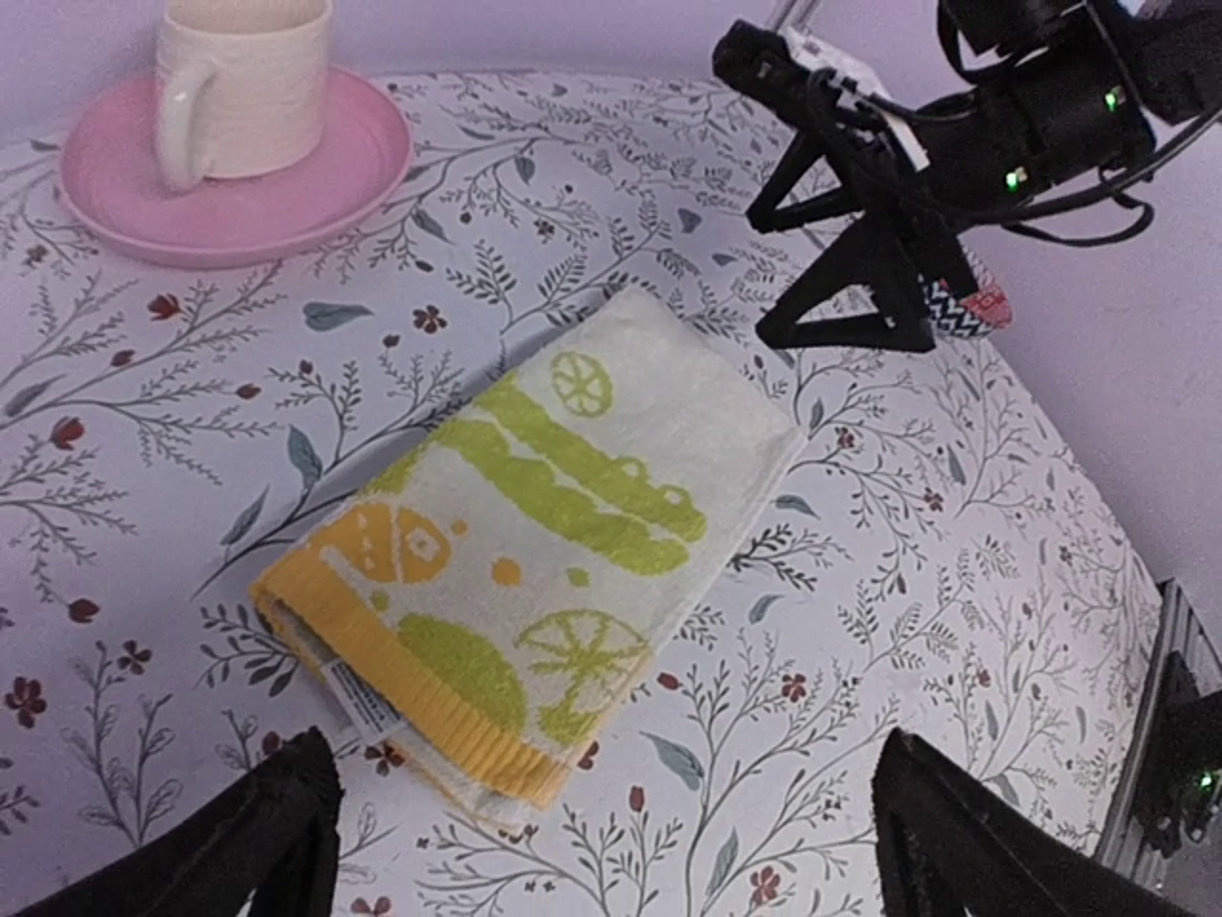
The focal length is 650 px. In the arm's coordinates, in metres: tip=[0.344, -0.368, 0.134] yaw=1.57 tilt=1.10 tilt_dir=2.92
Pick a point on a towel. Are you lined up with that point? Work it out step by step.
Towel: at (489, 597)
Going straight down, the gripper lands at: (464, 808)
Gap right in the picture ≈ 0.002 m
Gap up in the picture ≈ 0.073 m
Picture right, in the arm's axes = (cos(yaw), sin(yaw)) = (cos(1.57), sin(1.57)) = (0.001, 1.000)
Picture up, in the arm's axes = (-sin(yaw), cos(yaw)) = (-1.000, 0.001)
Move = gap right · picture right + gap up · picture up = 0.002 · (0.001, 1.000) + 0.073 · (-1.000, 0.001) = (-0.073, 0.002) m
Goal = tip + move = (0.344, -0.368) + (-0.073, 0.002) = (0.271, -0.366) m
Distance to move = √((-0.073)² + 0.002²) = 0.073 m
Lined up (within 0.02 m)? 0.073 ≥ 0.02, so no
